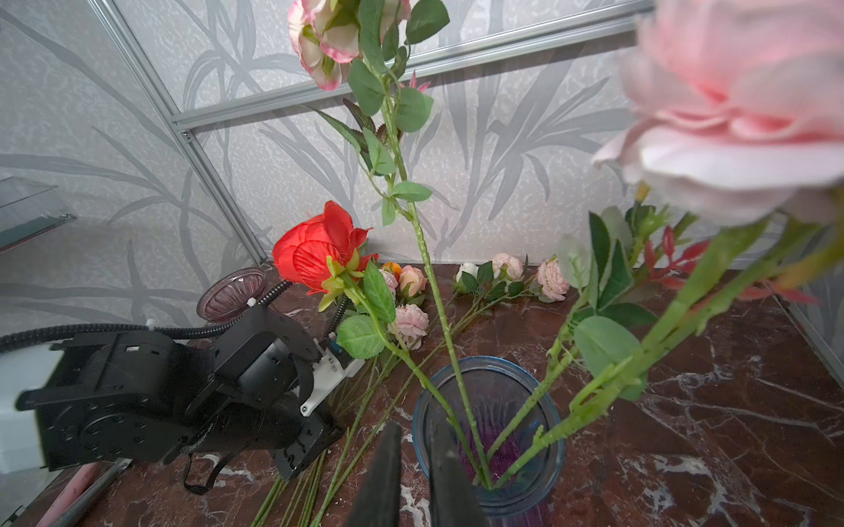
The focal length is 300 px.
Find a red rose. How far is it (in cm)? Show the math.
Pixel: (326, 236)
Endpoints: (291, 281), (344, 210)
Size in the image = √((344 − 291)² + (281 − 210)²) = 89 px
Real size ≈ 6.9 cm
Depth = focal length × real size ÷ size in the image = 300 × 6.9 ÷ 89 = 23.3 cm
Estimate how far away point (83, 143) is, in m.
0.600
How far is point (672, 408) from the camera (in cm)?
38.3
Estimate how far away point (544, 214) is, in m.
0.597
